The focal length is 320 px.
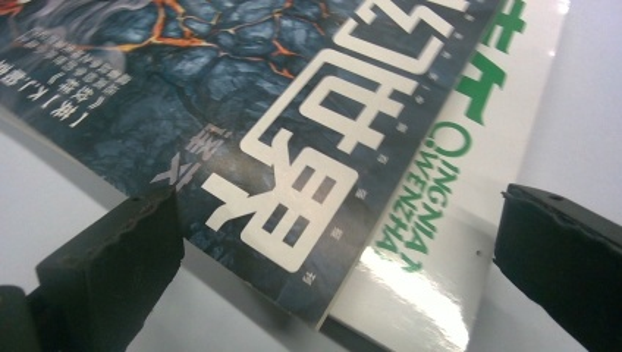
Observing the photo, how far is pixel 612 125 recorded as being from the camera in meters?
0.135

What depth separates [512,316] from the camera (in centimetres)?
10.3

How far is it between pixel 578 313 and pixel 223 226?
0.274 ft

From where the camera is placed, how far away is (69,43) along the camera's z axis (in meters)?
0.140

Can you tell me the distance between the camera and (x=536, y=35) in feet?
0.453

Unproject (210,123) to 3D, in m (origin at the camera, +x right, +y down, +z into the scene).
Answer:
(-0.033, -0.017, 0.105)

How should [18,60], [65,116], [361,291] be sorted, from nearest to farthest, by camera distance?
1. [361,291]
2. [65,116]
3. [18,60]

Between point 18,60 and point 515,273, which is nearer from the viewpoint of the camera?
point 515,273

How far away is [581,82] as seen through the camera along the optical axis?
0.147m

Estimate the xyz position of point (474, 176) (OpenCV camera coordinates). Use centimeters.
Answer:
(5.6, 0.0, 10.8)

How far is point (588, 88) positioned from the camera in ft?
0.476

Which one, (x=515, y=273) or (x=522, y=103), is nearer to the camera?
(x=515, y=273)

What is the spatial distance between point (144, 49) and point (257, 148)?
0.077 meters

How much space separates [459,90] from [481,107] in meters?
0.011

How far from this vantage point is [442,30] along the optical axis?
13.6cm

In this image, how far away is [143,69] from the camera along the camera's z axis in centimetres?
12.4

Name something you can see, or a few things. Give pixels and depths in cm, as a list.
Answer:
- white magazine (471, 220): 10.1 cm
- dark magazine (242, 110): 10.7 cm

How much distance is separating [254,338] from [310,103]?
0.078 metres
